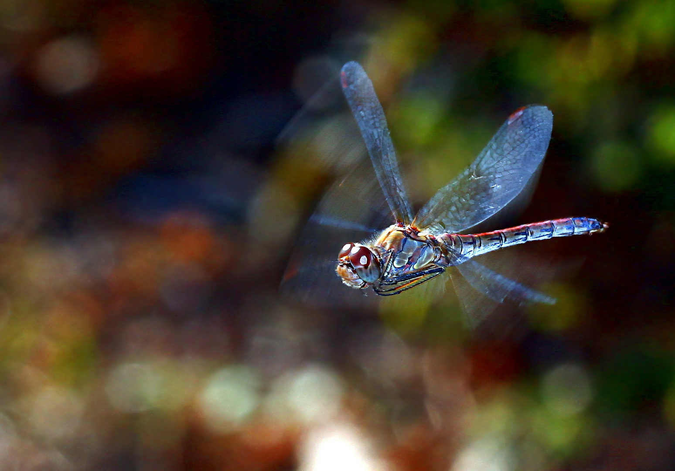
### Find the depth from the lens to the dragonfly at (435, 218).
10.5cm

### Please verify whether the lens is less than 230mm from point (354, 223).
yes

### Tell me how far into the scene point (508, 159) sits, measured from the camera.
10.2cm

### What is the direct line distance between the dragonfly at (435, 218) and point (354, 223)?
1.2cm

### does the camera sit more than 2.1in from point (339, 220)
yes

